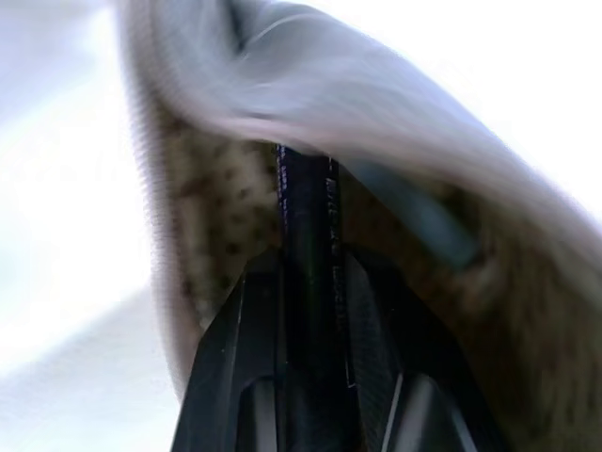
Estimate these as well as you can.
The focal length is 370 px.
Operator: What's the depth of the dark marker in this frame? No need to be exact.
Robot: Approximately 90 millimeters.
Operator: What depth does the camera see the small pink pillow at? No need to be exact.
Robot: Not found.
